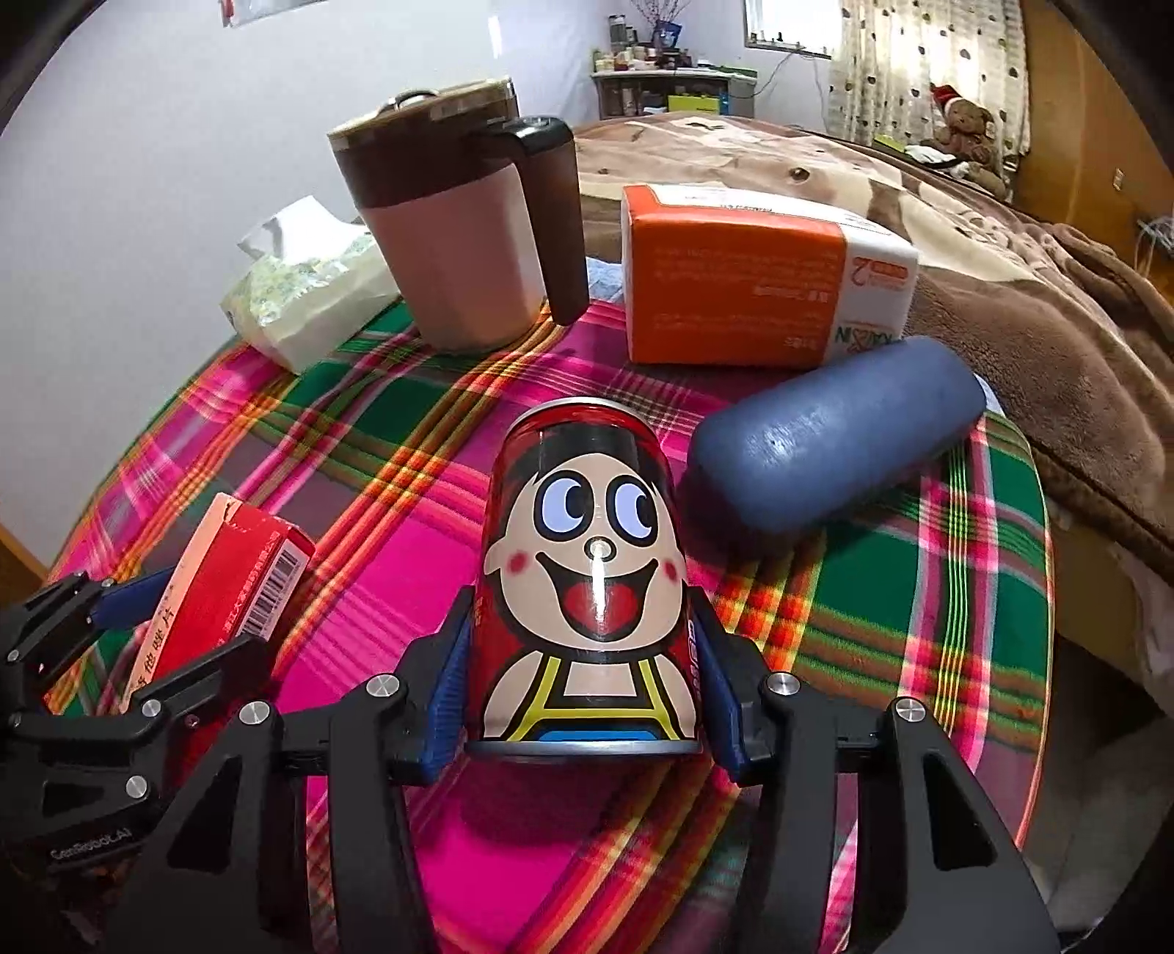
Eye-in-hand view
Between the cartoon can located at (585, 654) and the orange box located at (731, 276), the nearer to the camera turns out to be the cartoon can.
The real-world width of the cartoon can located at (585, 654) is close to 47 mm.
